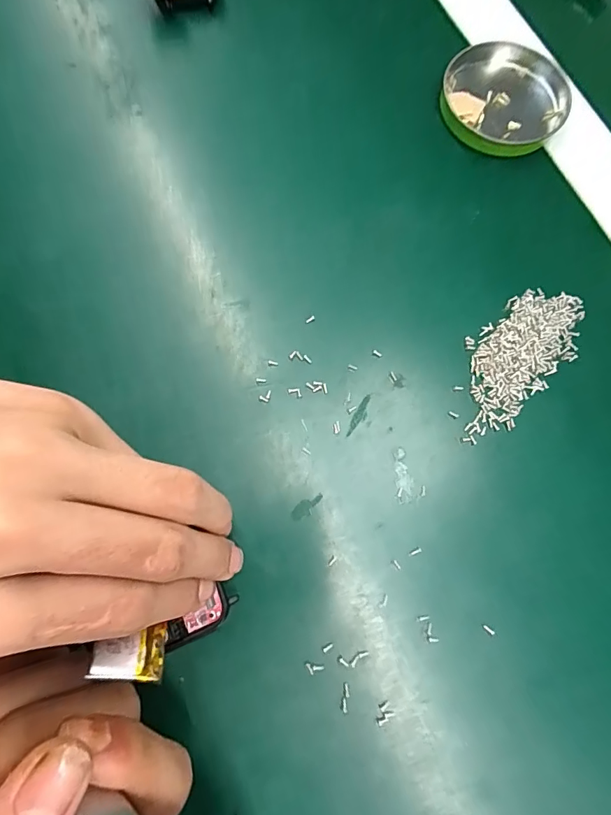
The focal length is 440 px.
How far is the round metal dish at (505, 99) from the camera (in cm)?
23.9
